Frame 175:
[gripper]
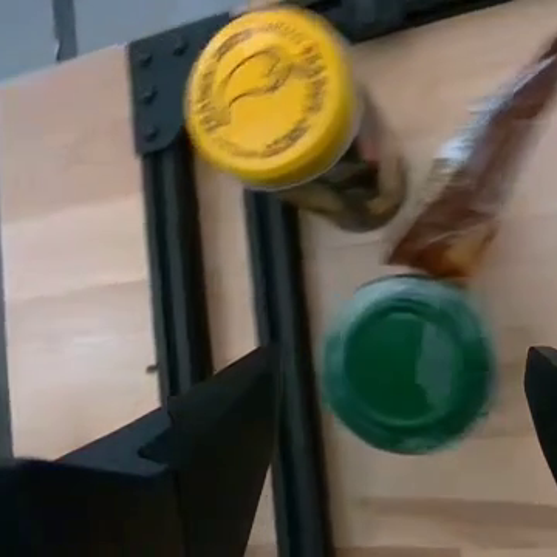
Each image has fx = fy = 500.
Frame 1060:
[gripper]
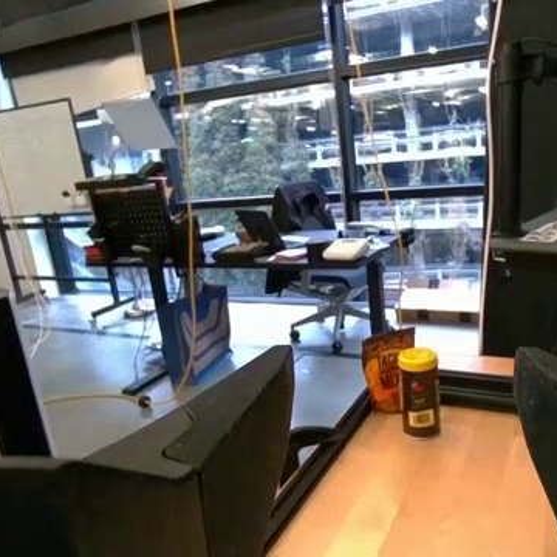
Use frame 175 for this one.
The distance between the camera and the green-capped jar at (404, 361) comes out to 125 mm.
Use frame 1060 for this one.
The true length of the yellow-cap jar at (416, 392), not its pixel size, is 115 mm.
